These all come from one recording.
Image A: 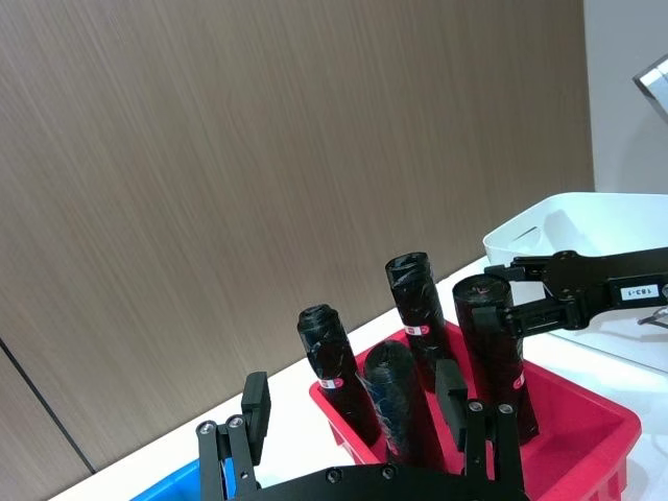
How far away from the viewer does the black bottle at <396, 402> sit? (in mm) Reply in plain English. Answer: From the viewpoint of this photo, the black bottle at <396, 402> is 289 mm away.
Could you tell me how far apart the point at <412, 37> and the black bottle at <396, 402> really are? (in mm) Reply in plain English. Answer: The 3D distance between the point at <412, 37> and the black bottle at <396, 402> comes to 525 mm.
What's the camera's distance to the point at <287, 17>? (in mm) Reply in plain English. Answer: The point at <287, 17> is at a depth of 520 mm.
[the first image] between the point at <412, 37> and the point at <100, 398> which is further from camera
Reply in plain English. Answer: Depth comparison of the point at <412, 37> and the point at <100, 398>: the farther is the point at <412, 37>.
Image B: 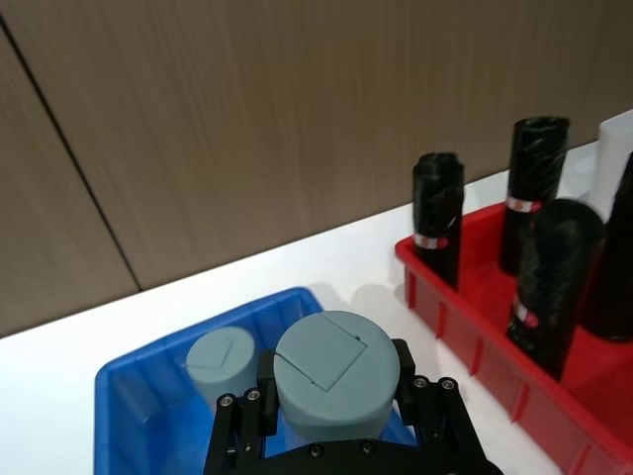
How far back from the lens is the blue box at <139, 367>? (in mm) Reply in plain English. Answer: The blue box at <139, 367> lies at roughly 306 mm from the camera.
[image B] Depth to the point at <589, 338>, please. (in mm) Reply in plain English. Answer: The depth at the point at <589, 338> is 344 mm.
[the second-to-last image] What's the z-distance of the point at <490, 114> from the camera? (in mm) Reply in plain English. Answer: By my estimate, the point at <490, 114> is 693 mm from the camera.
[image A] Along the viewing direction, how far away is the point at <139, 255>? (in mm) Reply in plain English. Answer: From where the picture was taken, the point at <139, 255> is about 497 mm away.
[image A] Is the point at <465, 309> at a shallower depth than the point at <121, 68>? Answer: Yep
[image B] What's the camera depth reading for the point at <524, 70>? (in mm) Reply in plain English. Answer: The distance between the lens and the point at <524, 70> is 550 mm.
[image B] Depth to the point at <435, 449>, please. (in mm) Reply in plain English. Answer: The point at <435, 449> lies at roughly 138 mm from the camera.
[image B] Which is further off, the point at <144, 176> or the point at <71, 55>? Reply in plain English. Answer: Between the point at <144, 176> and the point at <71, 55>, the more distant from the lens is the point at <144, 176>.
